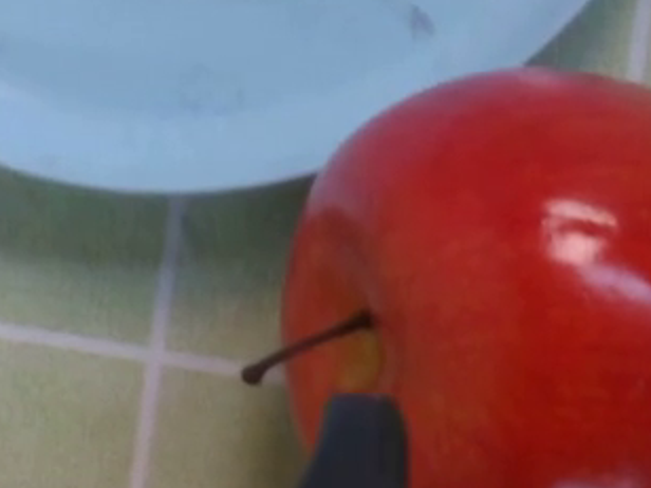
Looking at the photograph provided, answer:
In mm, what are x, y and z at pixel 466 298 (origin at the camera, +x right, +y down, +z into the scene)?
(18, 7, 163)

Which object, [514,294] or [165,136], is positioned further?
[165,136]

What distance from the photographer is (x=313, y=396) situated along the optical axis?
0.640 ft

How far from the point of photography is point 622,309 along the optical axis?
15.8cm

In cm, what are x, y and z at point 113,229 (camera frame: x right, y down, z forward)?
(-4.0, -0.3, 23.9)

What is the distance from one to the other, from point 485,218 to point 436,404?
2.5cm

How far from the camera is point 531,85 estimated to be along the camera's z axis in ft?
0.585

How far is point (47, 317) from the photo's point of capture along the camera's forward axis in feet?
0.788

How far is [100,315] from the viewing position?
23.9cm

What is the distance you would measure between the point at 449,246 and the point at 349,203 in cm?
2.0

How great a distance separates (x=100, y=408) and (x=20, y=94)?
0.061 meters

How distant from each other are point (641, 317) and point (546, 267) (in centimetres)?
1.3

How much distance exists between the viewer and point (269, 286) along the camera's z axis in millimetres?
237

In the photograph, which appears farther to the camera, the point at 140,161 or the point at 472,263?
the point at 140,161

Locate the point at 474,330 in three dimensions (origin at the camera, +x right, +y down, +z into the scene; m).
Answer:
(0.019, 0.011, 0.162)

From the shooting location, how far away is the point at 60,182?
0.223 m

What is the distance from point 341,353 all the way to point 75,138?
74 mm

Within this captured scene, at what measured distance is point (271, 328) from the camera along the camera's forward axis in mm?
237

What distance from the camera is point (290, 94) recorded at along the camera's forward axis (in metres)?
0.232

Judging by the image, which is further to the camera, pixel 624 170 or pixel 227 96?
pixel 227 96
